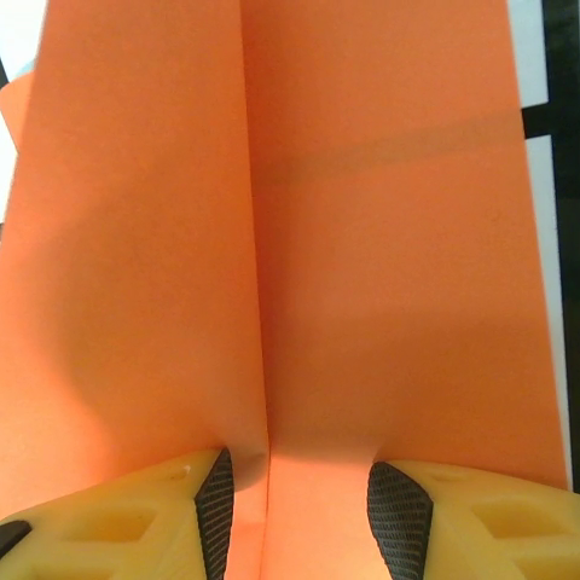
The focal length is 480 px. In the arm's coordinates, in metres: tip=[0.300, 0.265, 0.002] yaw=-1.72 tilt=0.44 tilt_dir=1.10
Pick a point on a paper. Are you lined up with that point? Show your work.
Paper: pixel (394, 314)
Going straight down, the gripper lands at: (314, 471)
Gap right in the picture ≈ 0.015 m
Gap up in the picture ≈ 0.036 m
Picture right, in the arm's axes = (cos(yaw), sin(yaw)) = (cos(-1.72), sin(-1.72)) = (-0.149, -0.989)
Picture up, in the arm's axes = (-sin(yaw), cos(yaw)) = (0.989, -0.149)
Move = gap right × picture right + gap up × picture up = 0.015 × (-0.149, -0.989) + 0.036 × (0.989, -0.149) = (0.033, -0.020) m
Target = tip + move = (0.300, 0.265) + (0.033, -0.020) = (0.333, 0.245) m
Length of the move = √(0.033² + (-0.020)²) = 0.039 m
Lined up (within 0.02 m)? 0.039 ≥ 0.02, so no
